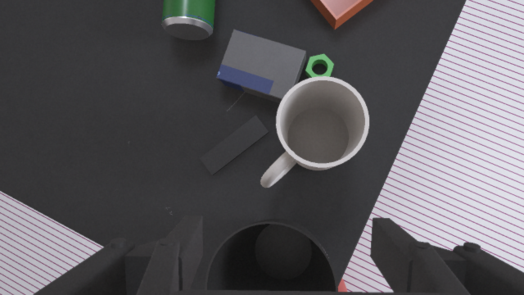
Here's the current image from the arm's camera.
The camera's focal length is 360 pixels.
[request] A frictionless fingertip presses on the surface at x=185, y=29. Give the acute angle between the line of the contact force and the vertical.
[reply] 90°
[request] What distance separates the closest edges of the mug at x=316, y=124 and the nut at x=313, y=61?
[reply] 2.3 cm
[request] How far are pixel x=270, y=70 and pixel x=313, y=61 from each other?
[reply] 4.7 cm
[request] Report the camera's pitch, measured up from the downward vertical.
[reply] 9°
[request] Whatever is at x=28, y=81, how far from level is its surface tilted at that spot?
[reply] 0°
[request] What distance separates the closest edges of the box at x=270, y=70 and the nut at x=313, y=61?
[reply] 0.5 cm
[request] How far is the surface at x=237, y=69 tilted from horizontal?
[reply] 0°
